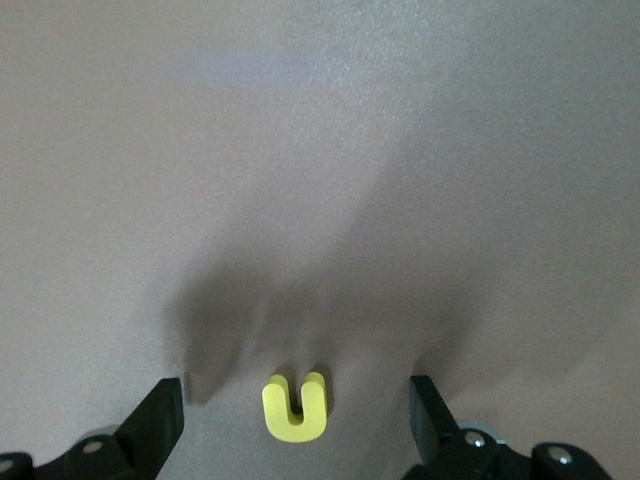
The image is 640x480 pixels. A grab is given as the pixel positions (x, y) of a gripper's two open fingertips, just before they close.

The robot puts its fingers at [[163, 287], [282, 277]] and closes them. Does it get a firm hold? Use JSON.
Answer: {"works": false, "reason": "misses"}

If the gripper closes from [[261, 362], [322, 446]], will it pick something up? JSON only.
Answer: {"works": true}

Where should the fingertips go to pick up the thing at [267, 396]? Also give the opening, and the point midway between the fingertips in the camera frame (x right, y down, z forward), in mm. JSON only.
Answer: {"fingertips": [[238, 405], [356, 400]], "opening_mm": 46, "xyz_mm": [-10, 63, 149]}

